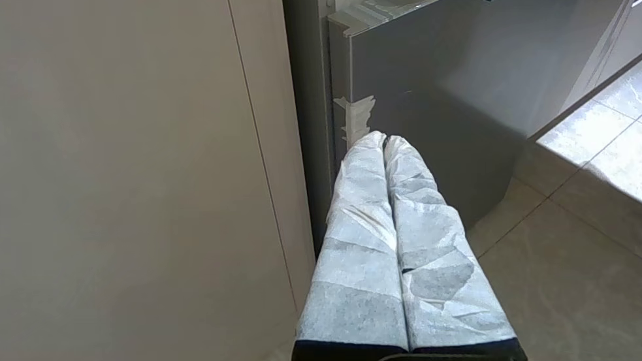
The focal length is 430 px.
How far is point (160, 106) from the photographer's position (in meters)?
0.486

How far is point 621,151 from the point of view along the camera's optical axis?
1.436m

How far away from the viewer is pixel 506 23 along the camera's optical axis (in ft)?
2.256

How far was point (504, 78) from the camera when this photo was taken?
805mm

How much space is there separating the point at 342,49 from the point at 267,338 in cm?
73.7

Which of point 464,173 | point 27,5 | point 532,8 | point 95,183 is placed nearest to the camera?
point 27,5

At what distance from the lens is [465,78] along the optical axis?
0.707 metres

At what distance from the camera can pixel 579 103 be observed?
5.330 feet

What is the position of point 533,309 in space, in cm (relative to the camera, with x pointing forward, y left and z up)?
(107.7, -55.1, -33.6)

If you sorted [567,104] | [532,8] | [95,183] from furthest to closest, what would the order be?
[567,104], [532,8], [95,183]

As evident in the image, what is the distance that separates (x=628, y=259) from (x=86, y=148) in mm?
1333

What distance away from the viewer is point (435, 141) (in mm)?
772

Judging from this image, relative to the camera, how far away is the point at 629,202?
1.282m

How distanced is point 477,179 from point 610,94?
41.75 inches

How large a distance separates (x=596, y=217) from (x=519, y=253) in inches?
11.72

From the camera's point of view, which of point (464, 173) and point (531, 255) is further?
point (531, 255)

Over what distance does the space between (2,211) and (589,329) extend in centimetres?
120.0

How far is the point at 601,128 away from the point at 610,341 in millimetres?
857

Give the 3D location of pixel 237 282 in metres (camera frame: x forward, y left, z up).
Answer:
(0.789, 0.151, -0.186)

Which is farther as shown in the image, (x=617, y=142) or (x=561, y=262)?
(x=617, y=142)

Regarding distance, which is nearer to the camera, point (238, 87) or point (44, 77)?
point (44, 77)

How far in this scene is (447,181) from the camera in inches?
36.11

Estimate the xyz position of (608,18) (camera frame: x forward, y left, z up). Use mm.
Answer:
(1243, -884, 499)
